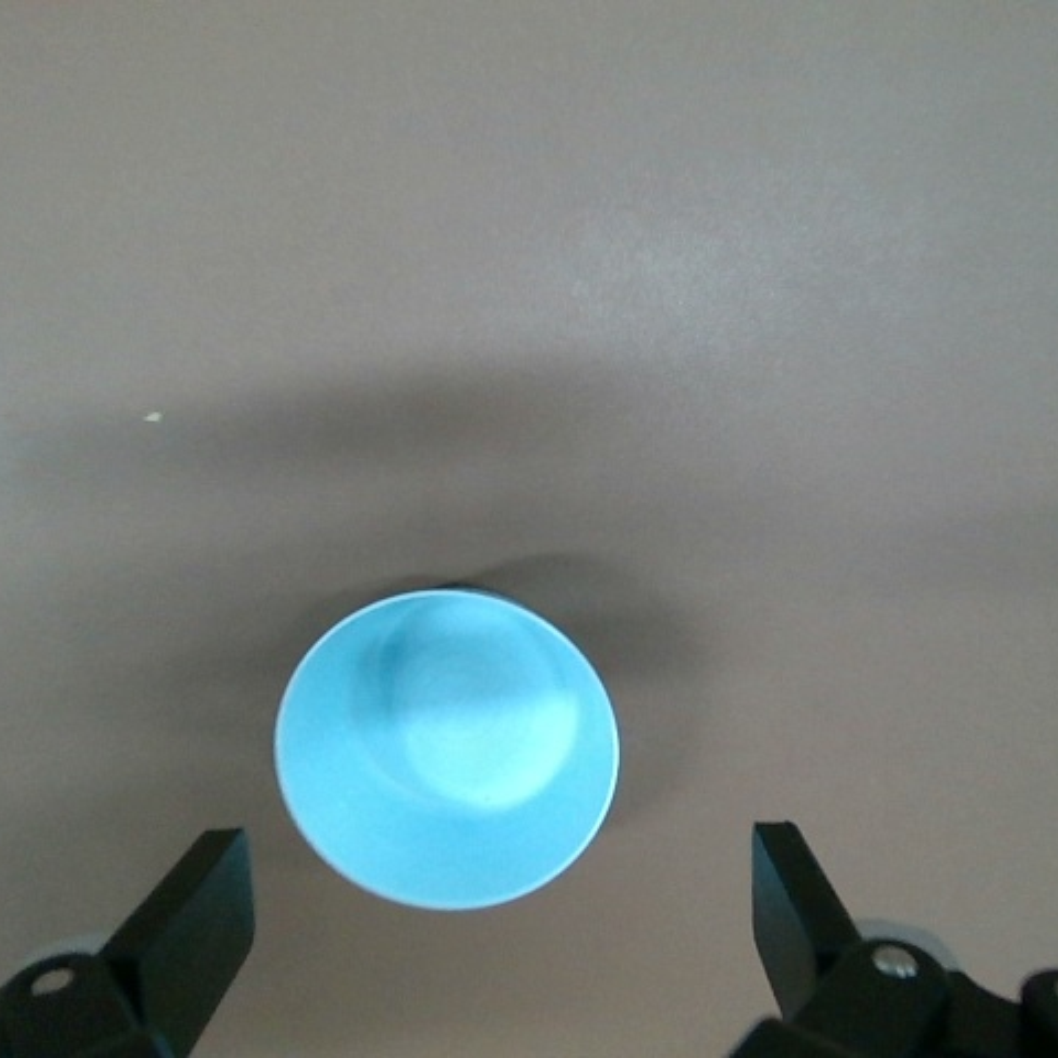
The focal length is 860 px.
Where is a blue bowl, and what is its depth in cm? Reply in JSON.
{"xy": [448, 728], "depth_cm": 34.7}
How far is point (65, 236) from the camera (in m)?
0.312
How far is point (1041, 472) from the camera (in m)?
0.327
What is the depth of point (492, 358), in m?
0.320
